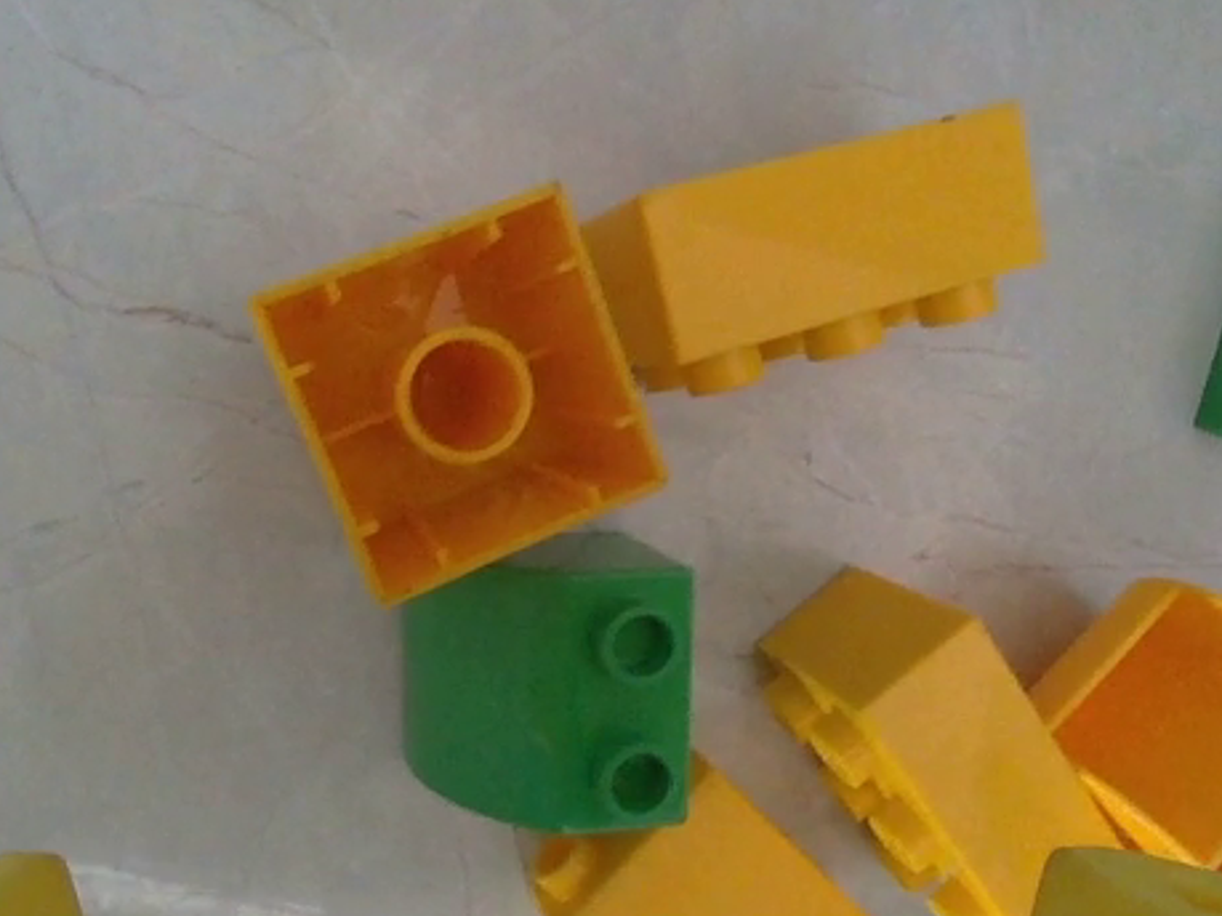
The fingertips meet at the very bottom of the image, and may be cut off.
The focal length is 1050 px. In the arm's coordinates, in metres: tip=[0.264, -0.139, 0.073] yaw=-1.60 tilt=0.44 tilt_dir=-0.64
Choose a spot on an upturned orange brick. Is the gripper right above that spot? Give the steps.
Upturned orange brick: at (461, 390)
Spot straight below the gripper: (479, 781)
Offset right in the picture ≈ -0.003 m
Offset up in the picture ≈ 0.046 m
Picture right, in the arm's axes = (cos(yaw), sin(yaw)) = (cos(-1.60), sin(-1.60)) = (-0.029, -1.000)
Picture up, in the arm's axes = (-sin(yaw), cos(yaw)) = (1.000, -0.029)
Move = offset right × picture right + offset up × picture up = -0.003 × (-0.029, -1.000) + 0.046 × (1.000, -0.029) = (0.046, 0.002) m
Goal = tip + move = (0.264, -0.139) + (0.046, 0.002) = (0.310, -0.137) m
Distance to move = √(0.046² + 0.002²) = 0.046 m
Lined up (within 0.02 m)? 0.046 ≥ 0.02, so no
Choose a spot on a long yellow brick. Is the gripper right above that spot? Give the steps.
Long yellow brick: at (815, 243)
Spot straight below the gripper: (479, 781)
Offset right in the picture ≈ 0.037 m
Offset up in the picture ≈ 0.062 m
Picture right, in the arm's axes = (cos(yaw), sin(yaw)) = (cos(-1.60), sin(-1.60)) = (-0.029, -1.000)
Picture up, in the arm's axes = (-sin(yaw), cos(yaw)) = (1.000, -0.029)
Move = offset right × picture right + offset up × picture up = 0.037 × (-0.029, -1.000) + 0.062 × (1.000, -0.029) = (0.061, -0.039) m
Goal = tip + move = (0.264, -0.139) + (0.061, -0.039) = (0.325, -0.178) m
Distance to move = √(0.061² + (-0.039)²) = 0.072 m
Lined up (within 0.02 m)? 0.072 ≥ 0.02, so no
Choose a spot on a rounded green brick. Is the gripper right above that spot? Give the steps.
Rounded green brick: at (549, 685)
Spot straight below the gripper: (479, 781)
Offset right in the picture ≈ 0.008 m
Offset up in the picture ≈ 0.013 m
Picture right, in the arm's axes = (cos(yaw), sin(yaw)) = (cos(-1.60), sin(-1.60)) = (-0.029, -1.000)
Picture up, in the arm's axes = (-sin(yaw), cos(yaw)) = (1.000, -0.029)
Move = offset right × picture right + offset up × picture up = 0.008 × (-0.029, -1.000) + 0.013 × (1.000, -0.029) = (0.013, -0.008) m
Goal = tip + move = (0.264, -0.139) + (0.013, -0.008) = (0.277, -0.147) m
Distance to move = √(0.013² + (-0.008)²) = 0.015 m
Lined up (within 0.02 m)? 0.015 < 0.02, so yes
